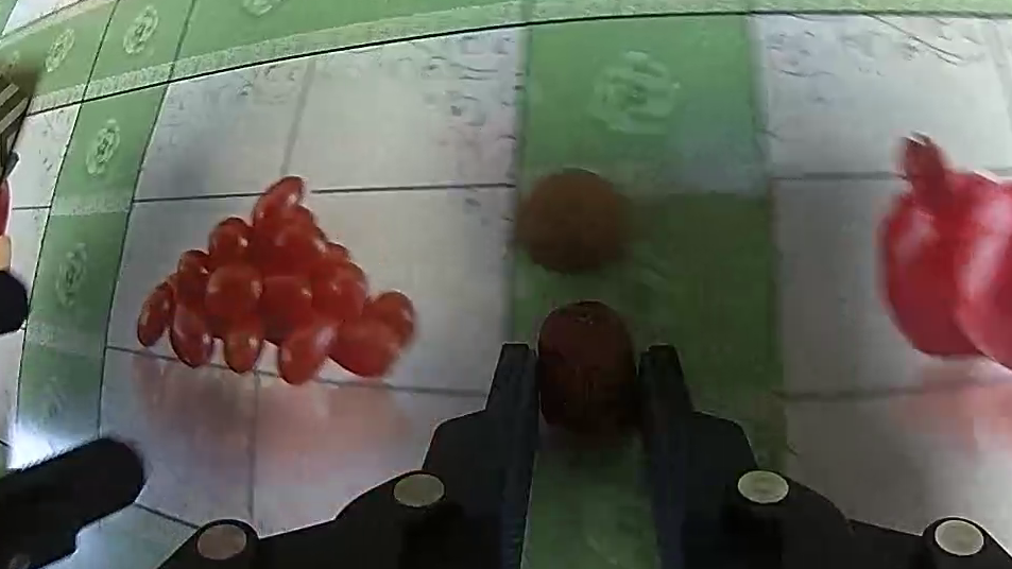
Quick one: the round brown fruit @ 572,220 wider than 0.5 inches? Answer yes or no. Yes
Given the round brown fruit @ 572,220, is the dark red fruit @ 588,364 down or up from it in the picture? Down
